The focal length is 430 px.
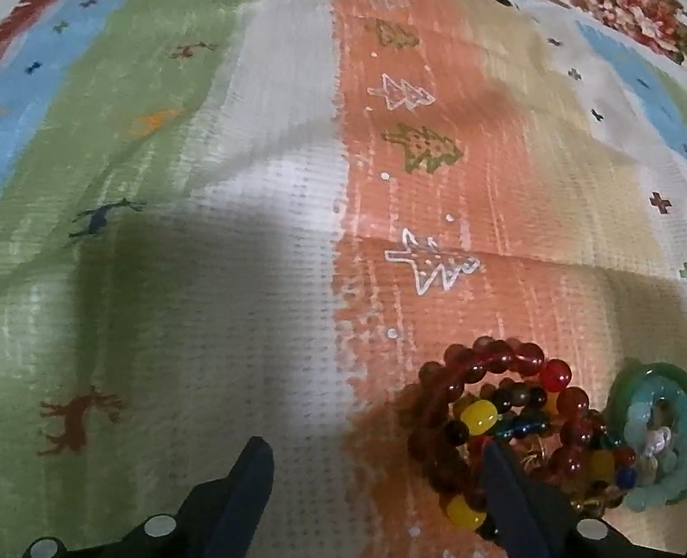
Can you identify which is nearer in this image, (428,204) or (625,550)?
(625,550)

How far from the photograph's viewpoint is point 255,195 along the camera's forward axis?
0.580ft

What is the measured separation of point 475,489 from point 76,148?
0.248 metres

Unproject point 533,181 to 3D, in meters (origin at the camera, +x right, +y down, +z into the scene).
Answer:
(0.109, -0.060, 0.227)

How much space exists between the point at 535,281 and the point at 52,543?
0.679 ft

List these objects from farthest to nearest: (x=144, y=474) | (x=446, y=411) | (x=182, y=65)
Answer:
(x=182, y=65) > (x=446, y=411) > (x=144, y=474)

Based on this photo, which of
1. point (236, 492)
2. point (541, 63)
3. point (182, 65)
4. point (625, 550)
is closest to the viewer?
point (625, 550)

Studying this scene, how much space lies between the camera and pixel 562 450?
14.1 centimetres

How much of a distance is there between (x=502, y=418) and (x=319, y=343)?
77mm

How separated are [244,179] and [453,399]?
0.409ft

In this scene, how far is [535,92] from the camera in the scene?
0.962ft

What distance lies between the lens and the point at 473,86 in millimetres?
273

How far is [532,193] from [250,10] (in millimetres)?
251

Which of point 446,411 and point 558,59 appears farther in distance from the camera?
point 558,59

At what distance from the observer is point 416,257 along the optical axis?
182 millimetres

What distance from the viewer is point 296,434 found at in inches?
5.38

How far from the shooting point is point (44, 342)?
133 millimetres

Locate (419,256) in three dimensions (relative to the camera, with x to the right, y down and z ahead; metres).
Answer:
(0.033, -0.010, 0.183)

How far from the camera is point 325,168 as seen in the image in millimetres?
188

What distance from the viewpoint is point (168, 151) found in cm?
18.9

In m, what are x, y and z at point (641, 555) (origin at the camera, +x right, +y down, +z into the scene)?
(0.057, 0.051, 0.053)

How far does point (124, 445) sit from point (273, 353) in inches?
2.50

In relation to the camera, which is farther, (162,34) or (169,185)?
(162,34)
